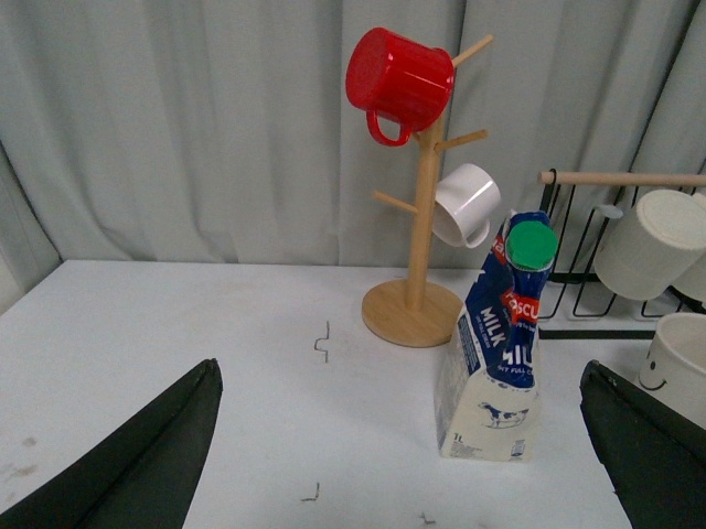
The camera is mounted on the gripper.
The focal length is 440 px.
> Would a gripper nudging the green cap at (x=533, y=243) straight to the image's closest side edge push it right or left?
right
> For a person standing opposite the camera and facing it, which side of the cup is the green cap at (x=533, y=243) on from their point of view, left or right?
left
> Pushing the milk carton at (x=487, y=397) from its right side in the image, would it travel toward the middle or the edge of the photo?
the middle
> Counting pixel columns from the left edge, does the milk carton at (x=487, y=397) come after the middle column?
yes
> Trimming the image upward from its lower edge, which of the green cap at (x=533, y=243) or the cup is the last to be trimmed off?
the cup
